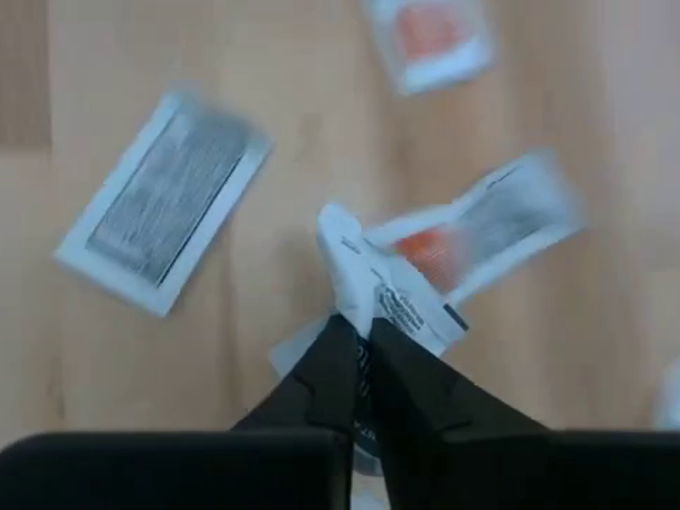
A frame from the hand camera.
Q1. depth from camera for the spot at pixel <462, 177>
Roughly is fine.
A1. It's roughly 14 centimetres from the lens.

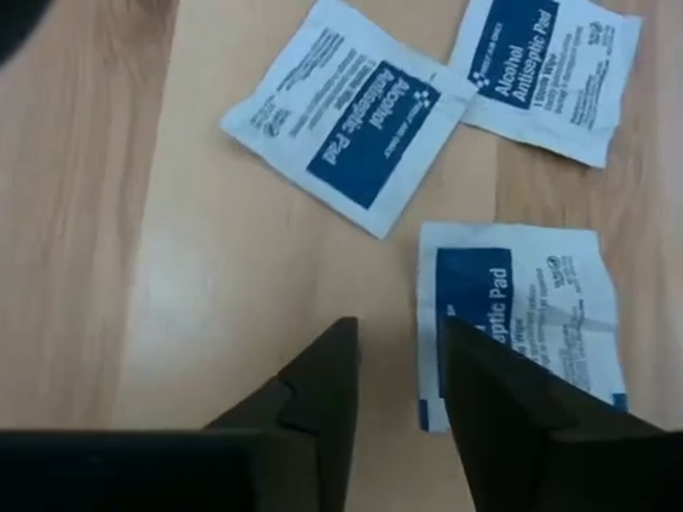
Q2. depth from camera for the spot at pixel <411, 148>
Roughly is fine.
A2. It's roughly 12 centimetres from the lens.

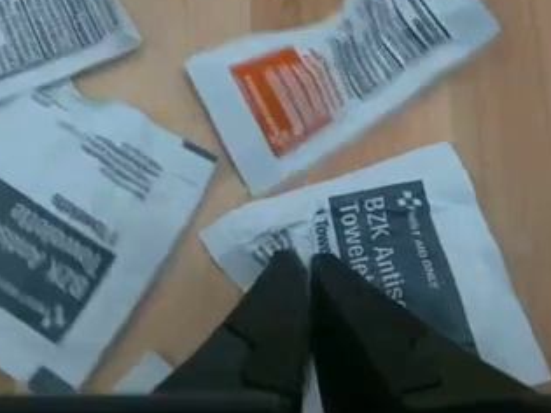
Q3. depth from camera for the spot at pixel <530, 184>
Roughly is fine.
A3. It's roughly 11 centimetres from the lens.

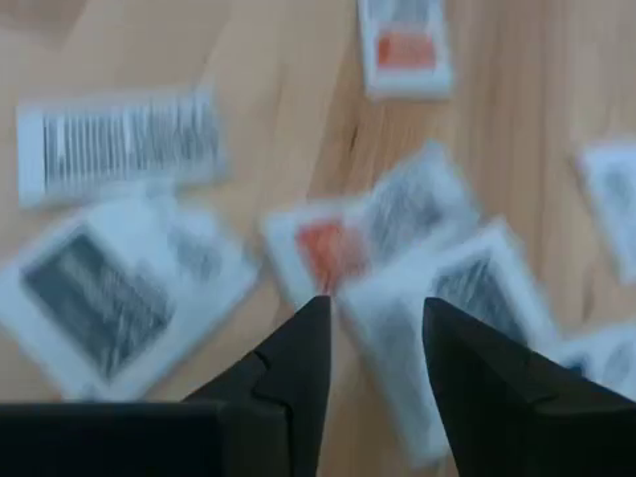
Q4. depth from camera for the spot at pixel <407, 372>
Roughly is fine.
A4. It's roughly 12 centimetres from the lens.

